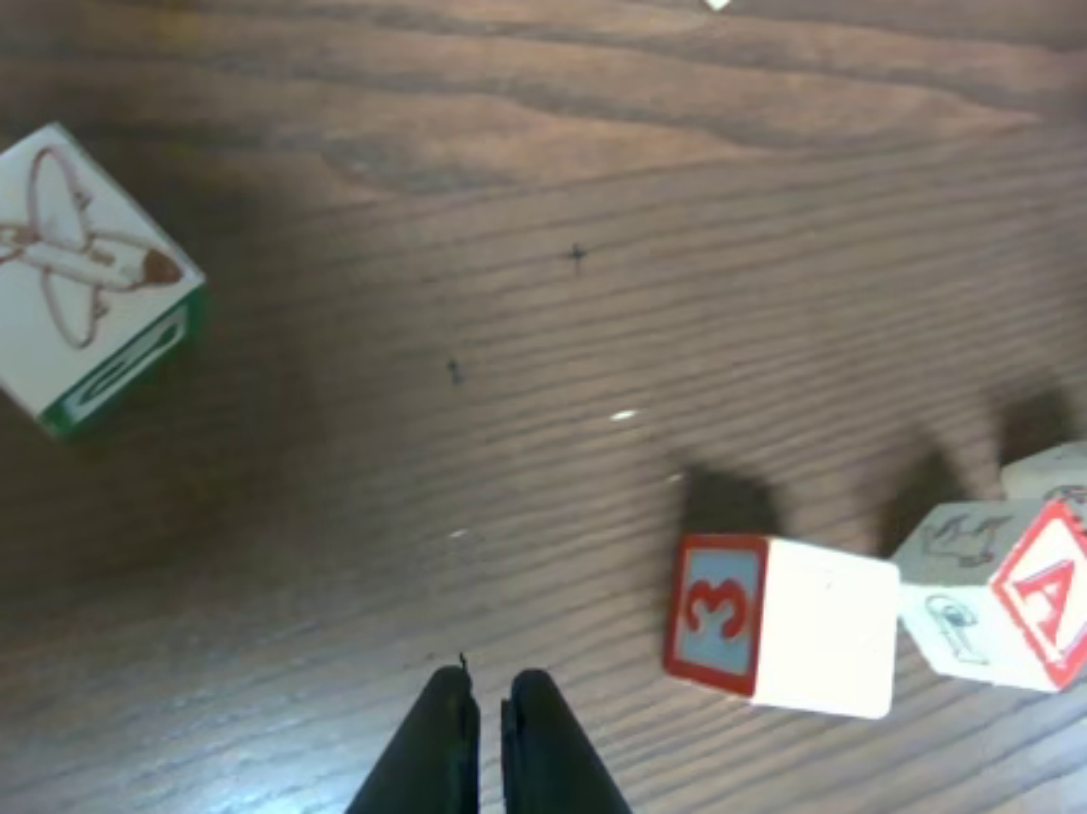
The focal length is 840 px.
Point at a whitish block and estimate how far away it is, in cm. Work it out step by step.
Position in the image: (785, 604)
Opposite edges: (673, 609), (893, 637)
Apparent size = √((893 - 673)² + (637 - 609)²) = 222 px
Actual size ≈ 4.1 cm
Distance from the camera = focal length · actual size / apparent size = 840 · 4.1 / 222 = 15.5 cm
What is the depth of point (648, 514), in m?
0.177
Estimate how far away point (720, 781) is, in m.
0.176
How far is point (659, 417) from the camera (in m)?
0.181
